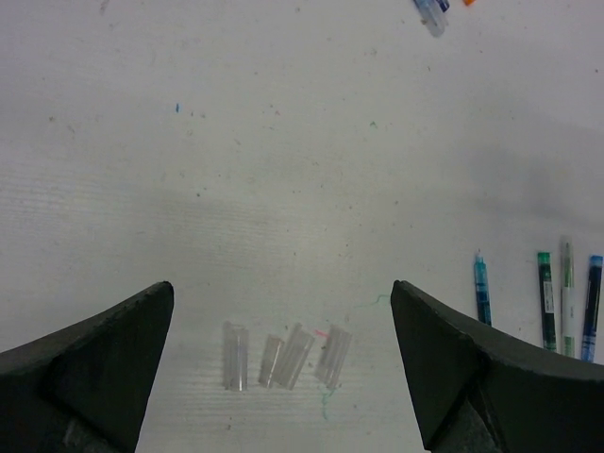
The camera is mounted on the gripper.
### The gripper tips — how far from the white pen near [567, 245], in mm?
roughly 358 mm

